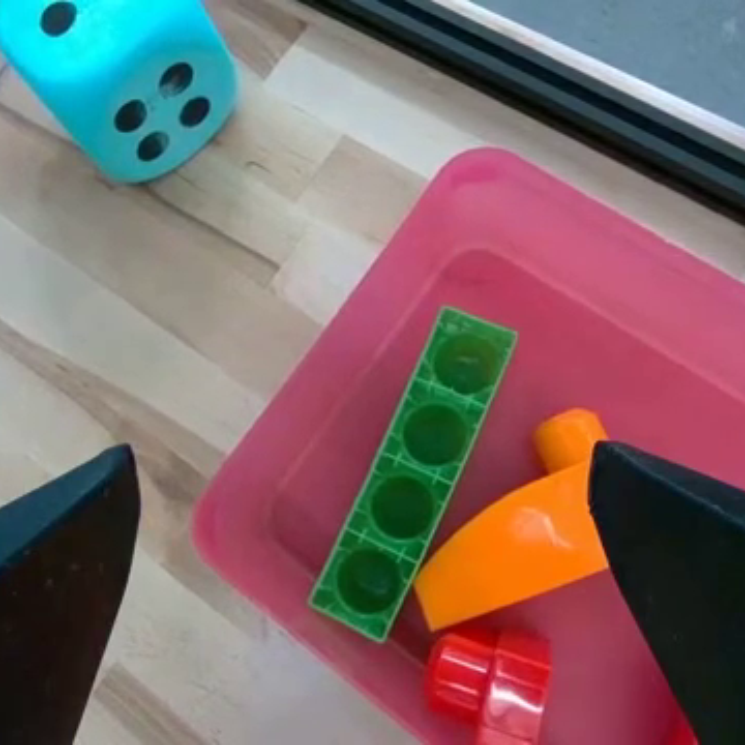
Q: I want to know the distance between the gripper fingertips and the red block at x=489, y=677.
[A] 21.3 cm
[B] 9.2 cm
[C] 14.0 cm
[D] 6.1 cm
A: [C]
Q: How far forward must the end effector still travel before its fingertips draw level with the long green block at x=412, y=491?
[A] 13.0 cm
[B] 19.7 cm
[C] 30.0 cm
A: [A]
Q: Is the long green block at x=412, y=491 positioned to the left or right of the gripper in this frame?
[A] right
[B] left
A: [A]
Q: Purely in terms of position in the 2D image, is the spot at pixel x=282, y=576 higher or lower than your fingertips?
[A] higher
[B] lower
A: [B]
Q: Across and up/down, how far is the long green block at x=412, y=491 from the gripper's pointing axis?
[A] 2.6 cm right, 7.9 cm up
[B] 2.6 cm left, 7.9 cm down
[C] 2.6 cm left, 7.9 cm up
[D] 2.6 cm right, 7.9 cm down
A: [D]
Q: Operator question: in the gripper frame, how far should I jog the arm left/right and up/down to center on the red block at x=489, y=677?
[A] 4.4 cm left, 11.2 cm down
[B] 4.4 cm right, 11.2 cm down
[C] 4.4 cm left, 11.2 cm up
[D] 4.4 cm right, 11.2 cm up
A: [B]
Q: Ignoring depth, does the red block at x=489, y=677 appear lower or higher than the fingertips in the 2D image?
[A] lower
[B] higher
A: [A]
